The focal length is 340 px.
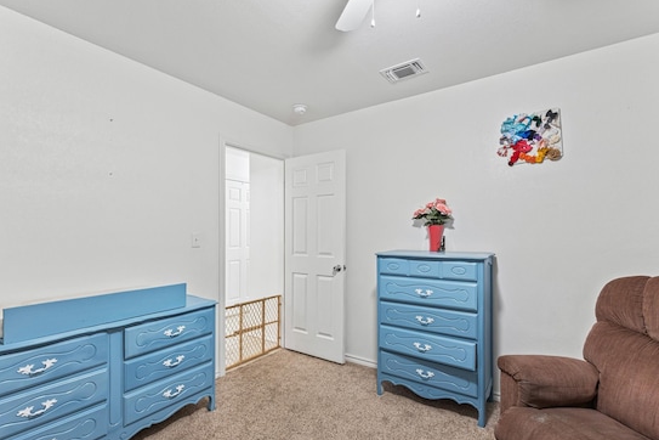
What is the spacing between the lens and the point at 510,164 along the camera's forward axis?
2.36 metres

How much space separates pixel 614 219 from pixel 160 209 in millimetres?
3013

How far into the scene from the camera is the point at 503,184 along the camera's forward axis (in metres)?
2.38

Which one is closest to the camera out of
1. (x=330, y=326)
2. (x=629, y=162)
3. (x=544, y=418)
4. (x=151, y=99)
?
(x=544, y=418)

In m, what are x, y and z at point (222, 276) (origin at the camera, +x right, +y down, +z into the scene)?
(-0.89, 0.48, 2.89)

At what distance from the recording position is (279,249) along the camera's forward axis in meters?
3.73

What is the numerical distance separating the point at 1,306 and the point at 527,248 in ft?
10.1

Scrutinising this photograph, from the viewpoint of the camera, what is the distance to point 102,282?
2.19 metres

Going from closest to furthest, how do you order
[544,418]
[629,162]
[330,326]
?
[544,418] → [629,162] → [330,326]

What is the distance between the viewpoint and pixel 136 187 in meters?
2.39

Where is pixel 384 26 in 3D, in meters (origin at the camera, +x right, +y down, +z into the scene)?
(0.30, -1.05, 1.88)

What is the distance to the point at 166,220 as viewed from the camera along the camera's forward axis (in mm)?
2536

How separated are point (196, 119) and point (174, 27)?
83 cm

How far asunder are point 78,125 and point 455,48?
2.33 meters

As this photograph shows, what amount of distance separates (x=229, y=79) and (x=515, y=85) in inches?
81.2

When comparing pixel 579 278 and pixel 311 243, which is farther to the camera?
pixel 311 243

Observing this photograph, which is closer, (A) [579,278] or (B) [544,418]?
(B) [544,418]

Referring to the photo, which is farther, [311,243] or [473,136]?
[311,243]

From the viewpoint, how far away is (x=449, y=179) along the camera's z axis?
262 centimetres

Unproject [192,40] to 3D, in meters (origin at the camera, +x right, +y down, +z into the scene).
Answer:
(-0.81, -1.06, 2.11)

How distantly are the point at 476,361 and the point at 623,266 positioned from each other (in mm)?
1064

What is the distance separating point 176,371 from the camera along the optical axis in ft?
6.98

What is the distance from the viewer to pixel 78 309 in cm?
178
